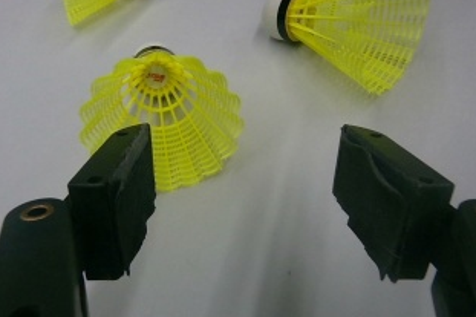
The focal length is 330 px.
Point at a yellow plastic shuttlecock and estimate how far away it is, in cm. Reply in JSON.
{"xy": [357, 19], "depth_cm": 14.7}
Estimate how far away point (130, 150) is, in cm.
8.8
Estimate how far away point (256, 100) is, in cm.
18.0
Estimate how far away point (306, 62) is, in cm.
19.1
